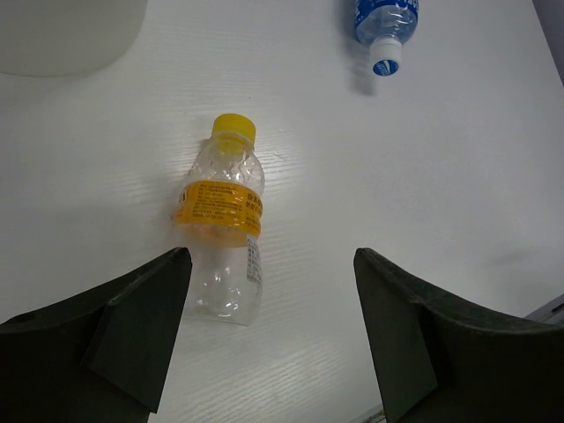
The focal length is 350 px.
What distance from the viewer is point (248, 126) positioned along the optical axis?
0.825ft

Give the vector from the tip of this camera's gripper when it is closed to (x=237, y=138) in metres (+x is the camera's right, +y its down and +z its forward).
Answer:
(-0.027, -0.071, 0.093)

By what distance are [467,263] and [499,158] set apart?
0.166 metres

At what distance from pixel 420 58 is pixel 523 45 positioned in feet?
0.859

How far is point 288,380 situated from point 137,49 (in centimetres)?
27.6

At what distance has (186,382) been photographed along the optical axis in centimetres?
22.9

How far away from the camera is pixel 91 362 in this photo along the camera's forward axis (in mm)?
75

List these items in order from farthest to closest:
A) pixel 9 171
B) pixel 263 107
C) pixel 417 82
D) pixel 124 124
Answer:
pixel 417 82, pixel 263 107, pixel 124 124, pixel 9 171

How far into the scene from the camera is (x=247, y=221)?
0.214m

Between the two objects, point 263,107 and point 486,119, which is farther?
point 486,119

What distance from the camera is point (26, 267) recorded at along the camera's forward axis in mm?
204

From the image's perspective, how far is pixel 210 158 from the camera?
231 mm

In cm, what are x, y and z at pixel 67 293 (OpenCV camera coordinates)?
(-13.3, 4.7, 21.0)

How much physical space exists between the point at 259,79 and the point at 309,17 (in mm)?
104

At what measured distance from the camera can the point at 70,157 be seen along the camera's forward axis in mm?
226

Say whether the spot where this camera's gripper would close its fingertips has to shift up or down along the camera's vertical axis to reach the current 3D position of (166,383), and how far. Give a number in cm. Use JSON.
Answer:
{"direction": "down", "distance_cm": 9.3}

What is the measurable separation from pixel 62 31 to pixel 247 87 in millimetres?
140

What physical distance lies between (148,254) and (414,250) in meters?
0.248

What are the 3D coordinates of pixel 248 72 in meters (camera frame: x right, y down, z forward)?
(-0.032, -0.126, 0.301)

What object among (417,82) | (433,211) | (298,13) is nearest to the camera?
(298,13)

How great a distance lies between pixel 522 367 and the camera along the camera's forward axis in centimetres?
5.0

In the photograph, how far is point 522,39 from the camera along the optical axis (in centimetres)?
54.5

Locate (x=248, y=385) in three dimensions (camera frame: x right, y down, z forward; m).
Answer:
(-0.025, 0.121, 0.246)

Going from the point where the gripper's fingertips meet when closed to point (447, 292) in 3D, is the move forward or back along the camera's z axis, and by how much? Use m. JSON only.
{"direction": "back", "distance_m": 0.056}

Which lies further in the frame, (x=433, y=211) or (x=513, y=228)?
(x=513, y=228)

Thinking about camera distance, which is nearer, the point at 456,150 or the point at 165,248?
the point at 165,248

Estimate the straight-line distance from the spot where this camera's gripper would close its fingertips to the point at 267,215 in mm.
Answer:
133
